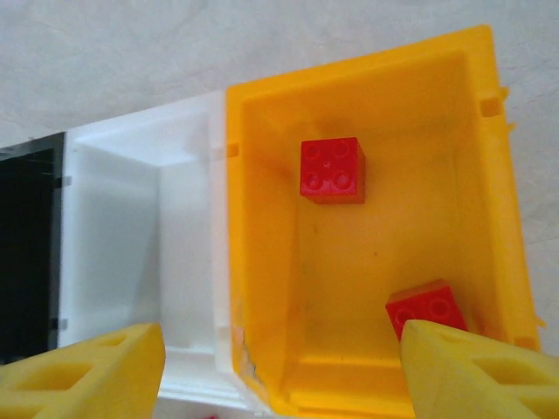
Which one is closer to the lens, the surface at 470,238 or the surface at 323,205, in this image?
the surface at 470,238

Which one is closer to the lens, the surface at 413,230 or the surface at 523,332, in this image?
the surface at 523,332

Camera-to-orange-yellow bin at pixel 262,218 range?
7.4 inches

